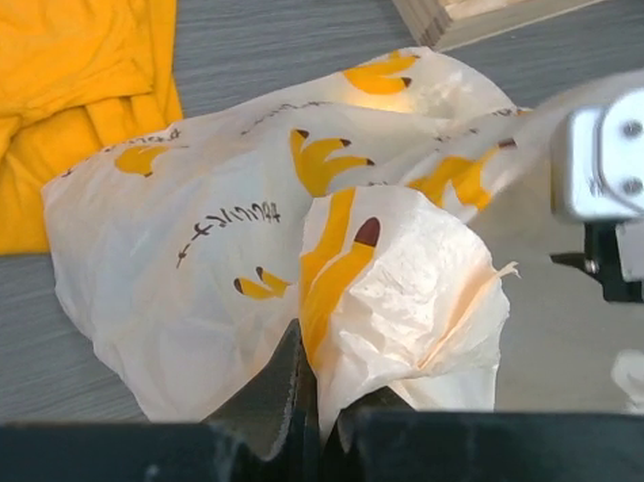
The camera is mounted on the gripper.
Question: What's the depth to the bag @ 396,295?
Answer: Somewhere near 9.8 centimeters.

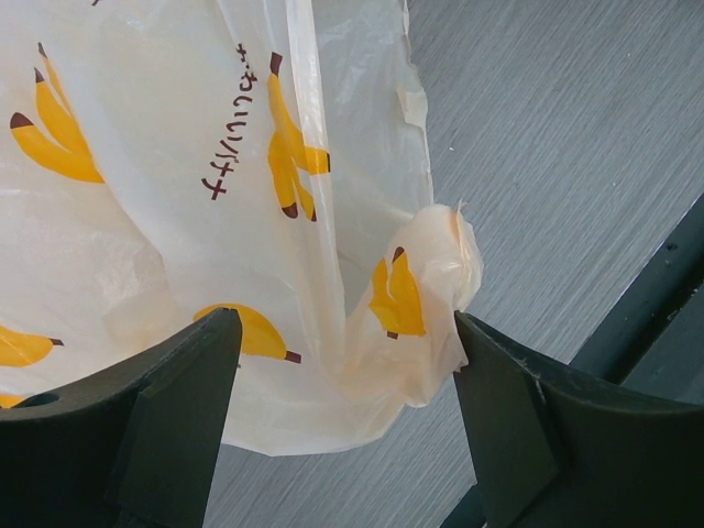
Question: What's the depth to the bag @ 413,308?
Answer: Somewhere near 14.2 centimeters.

